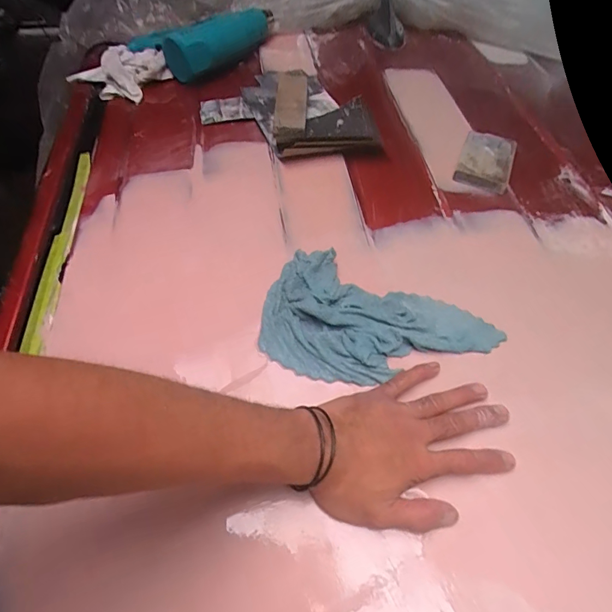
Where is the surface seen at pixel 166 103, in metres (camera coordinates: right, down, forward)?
(-0.248, -0.362, 0.736)

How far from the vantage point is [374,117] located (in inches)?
24.27

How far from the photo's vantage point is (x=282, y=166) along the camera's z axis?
0.590 meters

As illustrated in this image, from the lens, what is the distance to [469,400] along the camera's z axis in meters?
0.389

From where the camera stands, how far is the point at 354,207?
1.760 ft

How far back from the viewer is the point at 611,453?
391 mm

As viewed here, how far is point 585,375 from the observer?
0.432m

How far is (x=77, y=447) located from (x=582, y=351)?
19.24 inches

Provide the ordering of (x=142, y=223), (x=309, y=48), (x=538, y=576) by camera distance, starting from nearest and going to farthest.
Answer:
1. (x=538, y=576)
2. (x=142, y=223)
3. (x=309, y=48)

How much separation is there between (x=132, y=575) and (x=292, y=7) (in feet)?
3.065

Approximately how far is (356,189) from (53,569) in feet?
1.720

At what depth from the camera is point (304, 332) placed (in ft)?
1.420

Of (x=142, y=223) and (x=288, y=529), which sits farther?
(x=142, y=223)

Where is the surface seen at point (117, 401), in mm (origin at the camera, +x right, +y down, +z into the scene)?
(-102, 52, 221)

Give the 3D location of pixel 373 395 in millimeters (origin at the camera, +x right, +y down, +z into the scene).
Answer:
(63, 84, 379)

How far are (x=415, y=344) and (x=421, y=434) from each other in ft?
0.318

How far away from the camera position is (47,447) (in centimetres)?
19.8

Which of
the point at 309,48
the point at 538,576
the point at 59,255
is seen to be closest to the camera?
the point at 538,576

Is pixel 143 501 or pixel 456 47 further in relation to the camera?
pixel 456 47

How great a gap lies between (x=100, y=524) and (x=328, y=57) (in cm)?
81.8

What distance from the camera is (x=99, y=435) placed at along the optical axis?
21.1 cm

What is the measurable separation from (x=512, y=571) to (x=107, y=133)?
77.0 cm
